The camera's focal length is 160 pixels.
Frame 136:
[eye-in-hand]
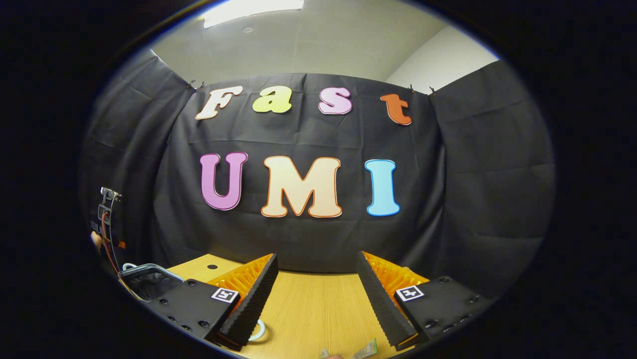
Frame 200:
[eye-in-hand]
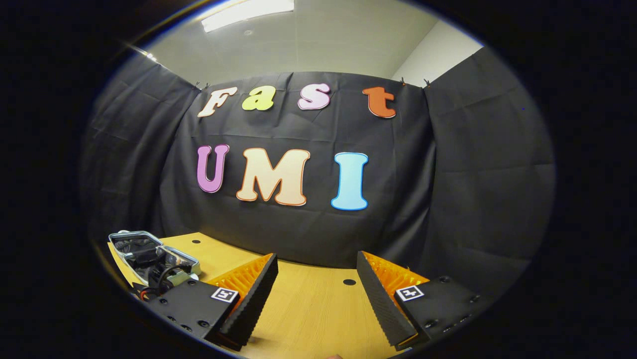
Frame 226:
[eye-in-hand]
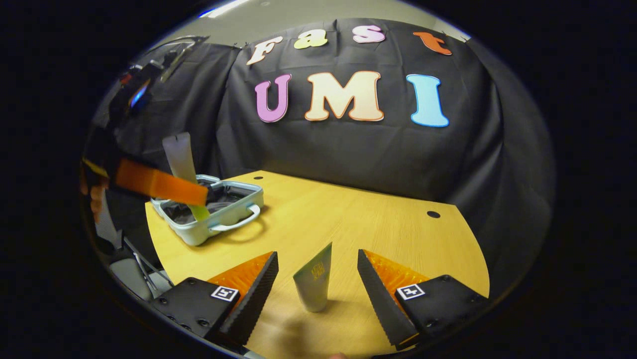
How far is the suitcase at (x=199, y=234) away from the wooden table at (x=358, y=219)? 45.0 cm.
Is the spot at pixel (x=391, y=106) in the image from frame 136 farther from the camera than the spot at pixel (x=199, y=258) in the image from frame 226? Yep.
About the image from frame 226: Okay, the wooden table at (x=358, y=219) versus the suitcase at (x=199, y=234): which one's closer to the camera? The suitcase.
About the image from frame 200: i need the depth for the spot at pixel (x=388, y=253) 71.8 cm.
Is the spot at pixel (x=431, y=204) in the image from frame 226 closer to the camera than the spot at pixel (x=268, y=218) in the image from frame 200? Yep.
